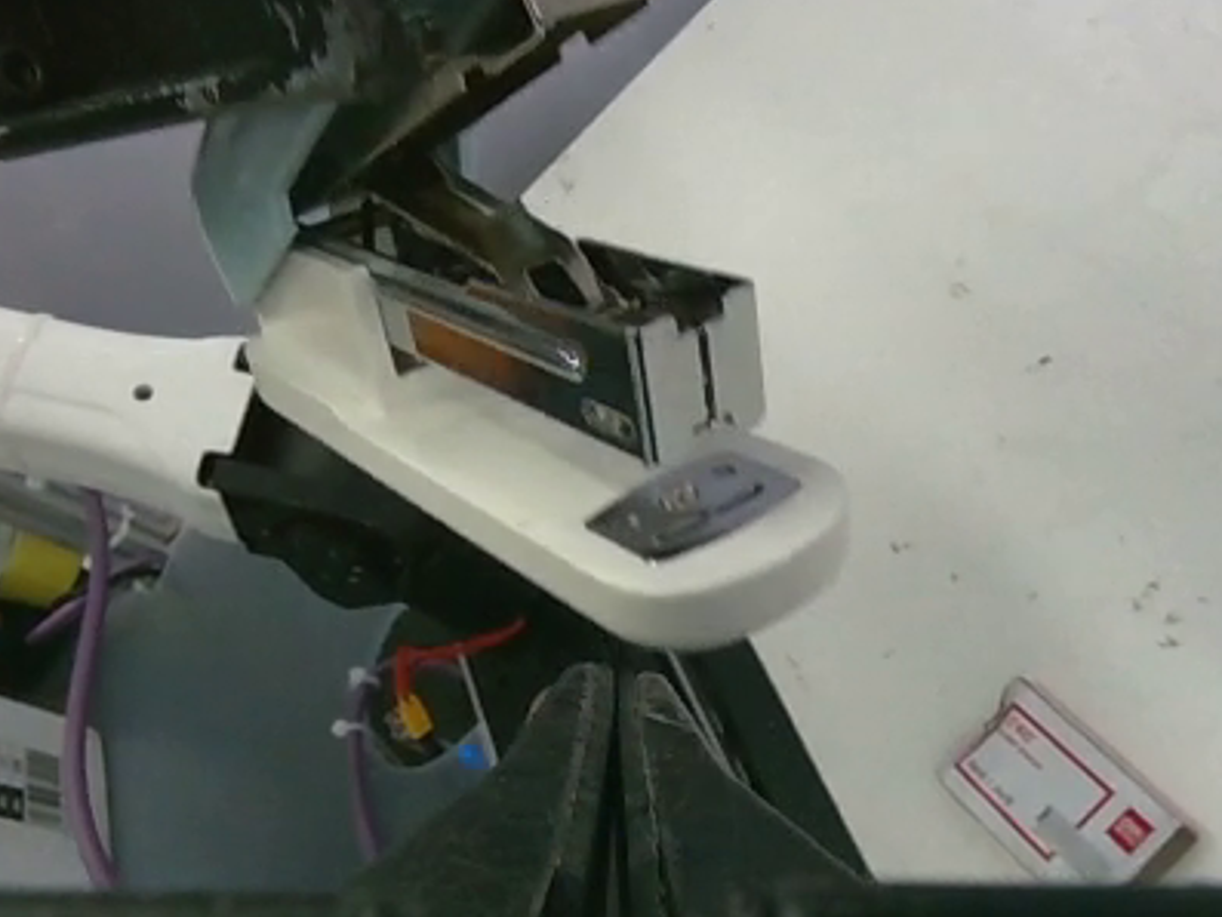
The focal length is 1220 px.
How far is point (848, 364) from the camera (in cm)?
47.4
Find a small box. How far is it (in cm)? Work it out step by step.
Pixel: (1078, 816)
Endpoints: (1020, 857), (1112, 753)
Apparent size = √((1112 − 1020)² + (857 − 753)²) = 139 px
True size ≈ 3.9 cm
Depth = focal length × true size ÷ apparent size = 1220 × 3.9 ÷ 139 = 34.2 cm
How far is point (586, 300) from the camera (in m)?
0.13
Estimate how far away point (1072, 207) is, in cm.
43.3
